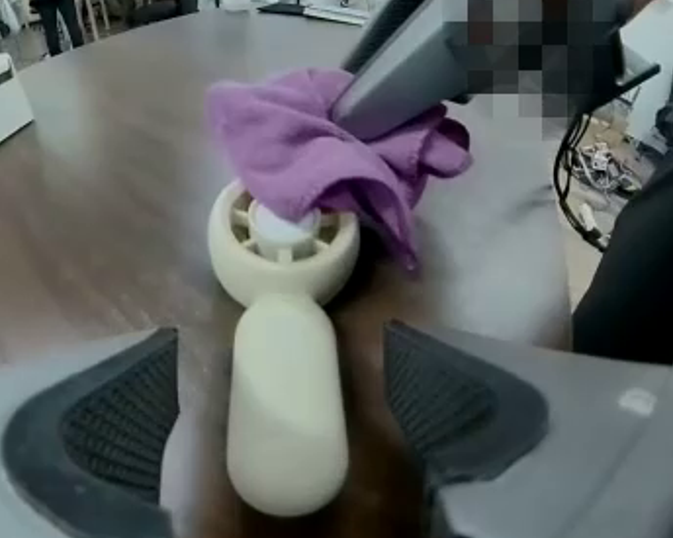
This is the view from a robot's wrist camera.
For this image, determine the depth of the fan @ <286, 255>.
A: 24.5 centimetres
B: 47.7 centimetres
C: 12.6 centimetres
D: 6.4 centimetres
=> C
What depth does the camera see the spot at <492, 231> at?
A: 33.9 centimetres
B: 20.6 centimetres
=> B
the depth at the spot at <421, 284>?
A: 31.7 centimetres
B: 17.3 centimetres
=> B
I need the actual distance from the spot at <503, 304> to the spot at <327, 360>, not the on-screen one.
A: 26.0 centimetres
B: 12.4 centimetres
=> B
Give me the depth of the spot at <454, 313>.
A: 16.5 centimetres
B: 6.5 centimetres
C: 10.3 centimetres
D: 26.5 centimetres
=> A
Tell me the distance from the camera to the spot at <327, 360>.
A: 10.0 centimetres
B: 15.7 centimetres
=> A
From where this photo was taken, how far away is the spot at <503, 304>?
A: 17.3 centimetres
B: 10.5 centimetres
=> A
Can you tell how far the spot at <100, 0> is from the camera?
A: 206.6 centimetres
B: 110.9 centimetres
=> A
